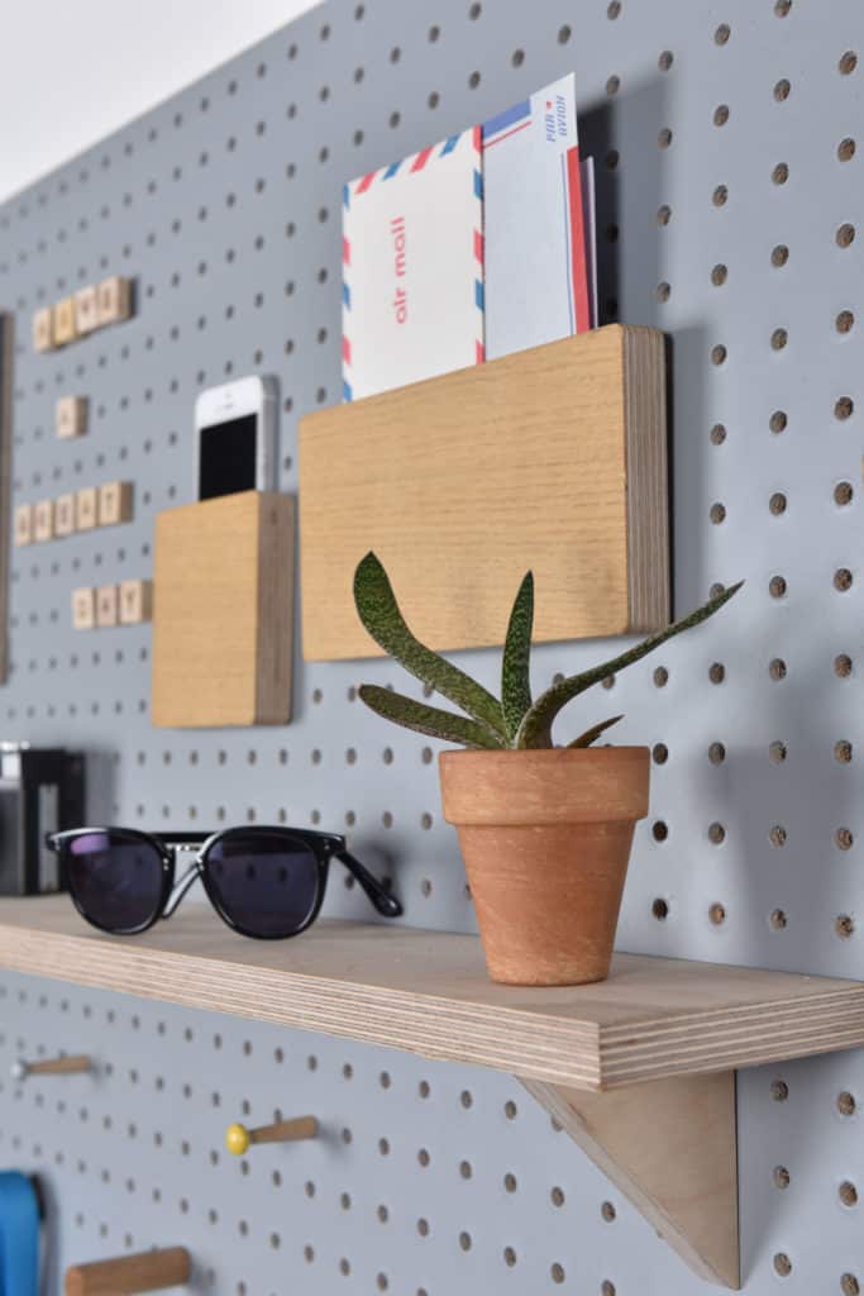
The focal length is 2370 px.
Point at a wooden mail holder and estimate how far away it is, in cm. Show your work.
Position in the image: (495, 498)
Endpoints: (304, 557), (663, 446)
Apparent size = sqrt((663 - 304)^2 + (557 - 446)^2) = 376 px
Actual size: about 17.5 cm
Depth = focal length * actual size / apparent size = 2370 * 17.5 / 376 = 110.3 cm
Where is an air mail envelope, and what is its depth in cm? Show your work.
Position in the image: (533, 223)
Endpoints: (530, 344), (538, 91)
Apparent size = sqrt((538 - 530)^2 + (344 - 91)^2) = 253 px
Actual size: about 11.7 cm
Depth = focal length * actual size / apparent size = 2370 * 11.7 / 253 = 109.6 cm
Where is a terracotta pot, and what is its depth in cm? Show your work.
Position in the image: (545, 853)
Endpoints: (545, 752), (548, 982)
Apparent size = sqrt((548 - 545)^2 + (982 - 752)^2) = 230 px
Actual size: about 9.3 cm
Depth = focal length * actual size / apparent size = 2370 * 9.3 / 230 = 95.8 cm
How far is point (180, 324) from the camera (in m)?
1.410
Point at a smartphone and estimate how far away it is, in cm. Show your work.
Position in the image: (235, 437)
Endpoints: (225, 494), (248, 377)
Apparent size = sqrt((248 - 225)^2 + (494 - 377)^2) = 119 px
Actual size: about 6.7 cm
Depth = focal length * actual size / apparent size = 2370 * 6.7 / 119 = 133.4 cm
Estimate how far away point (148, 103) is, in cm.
150.6
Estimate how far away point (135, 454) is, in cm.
145.3
